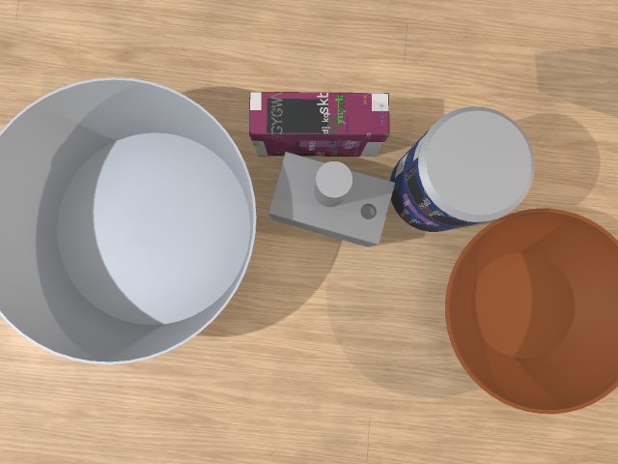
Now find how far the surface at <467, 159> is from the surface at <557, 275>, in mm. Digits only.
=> 172
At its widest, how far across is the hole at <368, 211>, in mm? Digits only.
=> 12
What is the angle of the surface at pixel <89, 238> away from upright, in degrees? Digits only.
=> 90
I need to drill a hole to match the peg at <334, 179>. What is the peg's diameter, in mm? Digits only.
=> 23
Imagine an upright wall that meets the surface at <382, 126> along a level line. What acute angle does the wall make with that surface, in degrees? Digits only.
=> 90
